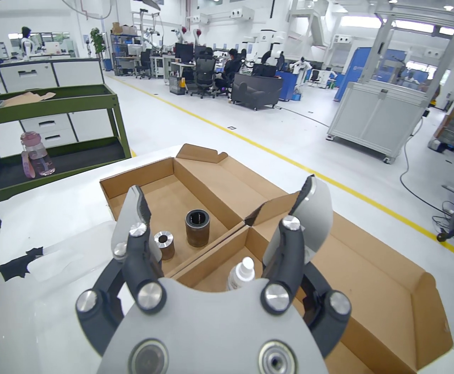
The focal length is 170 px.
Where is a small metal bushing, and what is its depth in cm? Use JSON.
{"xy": [164, 244], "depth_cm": 32.6}
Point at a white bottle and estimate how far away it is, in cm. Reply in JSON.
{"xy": [241, 272], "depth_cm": 22.6}
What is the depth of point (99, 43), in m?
4.74
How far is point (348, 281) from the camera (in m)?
0.29
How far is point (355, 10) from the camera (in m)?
5.24
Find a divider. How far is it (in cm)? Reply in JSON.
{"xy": [209, 248], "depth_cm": 30.9}
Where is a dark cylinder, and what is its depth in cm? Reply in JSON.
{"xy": [197, 227], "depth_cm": 33.7}
